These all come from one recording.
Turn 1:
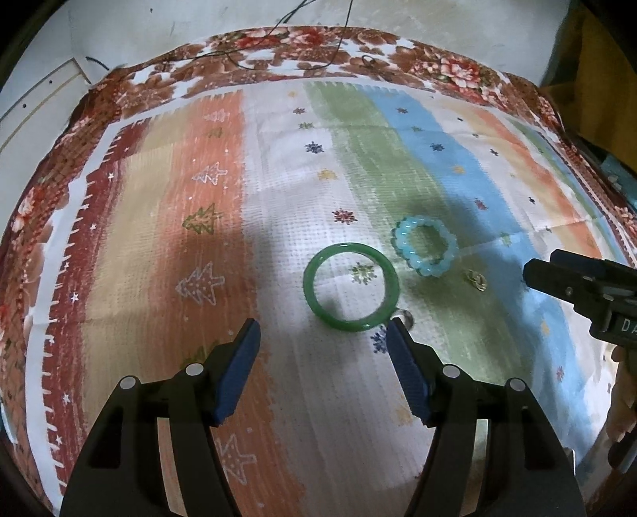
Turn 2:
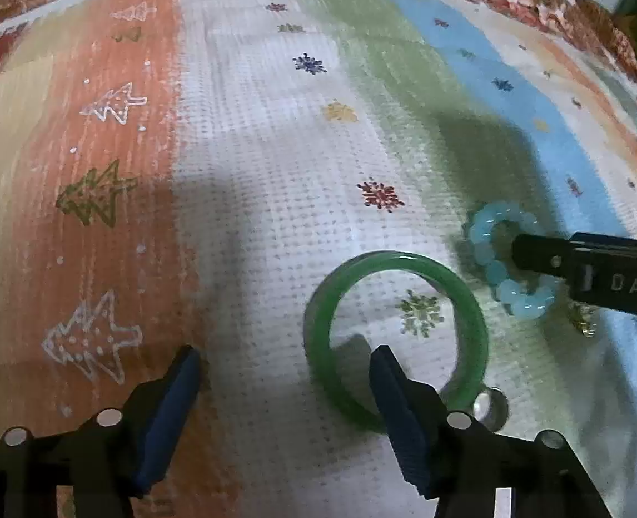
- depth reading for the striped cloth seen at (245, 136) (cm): 16.2
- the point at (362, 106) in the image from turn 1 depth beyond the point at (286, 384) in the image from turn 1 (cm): 20.1
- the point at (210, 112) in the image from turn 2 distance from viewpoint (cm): 16.6
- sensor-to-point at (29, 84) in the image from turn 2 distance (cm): 15.9
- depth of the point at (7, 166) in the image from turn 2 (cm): 12.8
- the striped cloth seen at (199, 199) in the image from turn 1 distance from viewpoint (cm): 22.3
